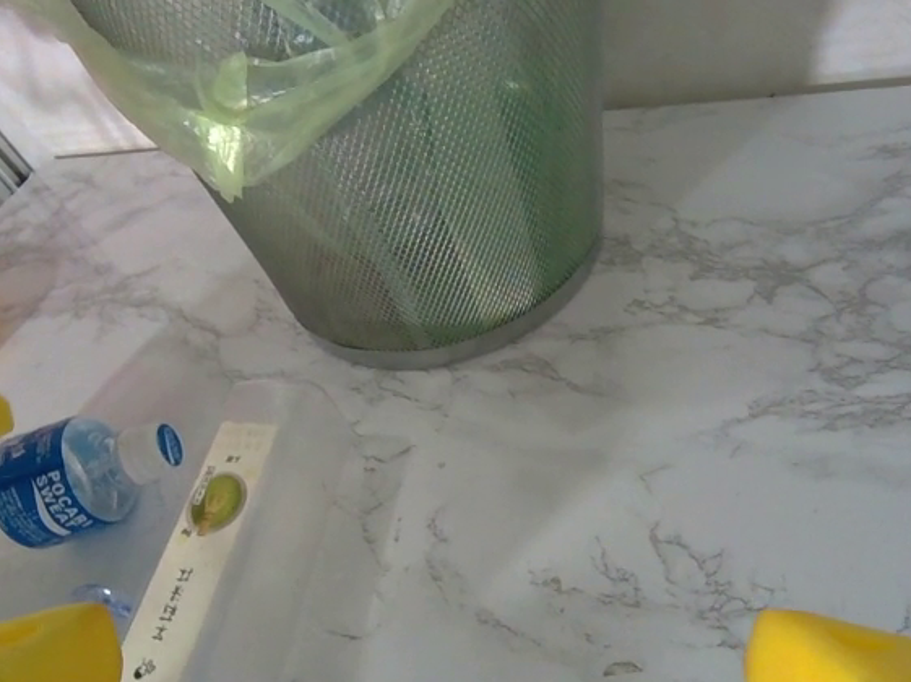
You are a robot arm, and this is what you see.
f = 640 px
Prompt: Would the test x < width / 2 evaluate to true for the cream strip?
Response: Yes

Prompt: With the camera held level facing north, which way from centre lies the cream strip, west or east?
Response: West

